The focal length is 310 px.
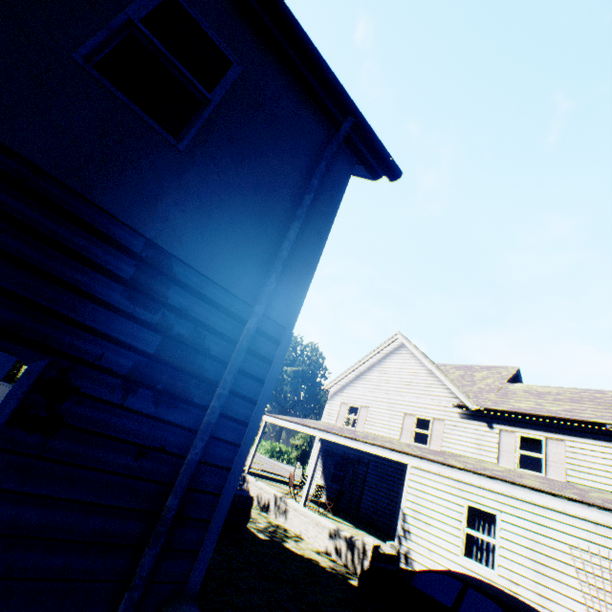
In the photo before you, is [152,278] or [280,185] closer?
[152,278]

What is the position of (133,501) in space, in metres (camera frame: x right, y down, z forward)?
(-1.42, 1.61, 2.53)

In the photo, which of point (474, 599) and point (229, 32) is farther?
point (474, 599)

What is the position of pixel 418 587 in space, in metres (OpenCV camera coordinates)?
(2.35, 5.89, 6.40)

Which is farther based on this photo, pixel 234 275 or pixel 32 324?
pixel 234 275

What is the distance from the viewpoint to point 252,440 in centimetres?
329

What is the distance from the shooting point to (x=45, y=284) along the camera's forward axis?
7.54 feet

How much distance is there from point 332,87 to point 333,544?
1283 centimetres

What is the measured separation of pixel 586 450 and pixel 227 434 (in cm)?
1557

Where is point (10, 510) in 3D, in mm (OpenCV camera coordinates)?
(-1987, 1371, 2055)

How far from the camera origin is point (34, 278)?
2264 millimetres

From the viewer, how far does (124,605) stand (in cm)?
232

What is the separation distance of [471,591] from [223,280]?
7442 millimetres

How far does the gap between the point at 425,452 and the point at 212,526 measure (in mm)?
12390

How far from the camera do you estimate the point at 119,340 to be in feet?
8.45

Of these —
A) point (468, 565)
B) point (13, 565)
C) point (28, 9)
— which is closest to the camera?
point (13, 565)

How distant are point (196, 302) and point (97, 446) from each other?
1418 millimetres

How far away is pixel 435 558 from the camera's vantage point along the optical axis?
31.6 feet

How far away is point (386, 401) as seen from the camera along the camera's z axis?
63.7ft

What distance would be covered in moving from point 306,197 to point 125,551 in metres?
4.05

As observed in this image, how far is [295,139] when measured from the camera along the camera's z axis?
4227 millimetres

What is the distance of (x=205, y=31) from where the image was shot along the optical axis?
136 inches

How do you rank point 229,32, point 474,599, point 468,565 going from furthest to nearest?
point 468,565
point 474,599
point 229,32
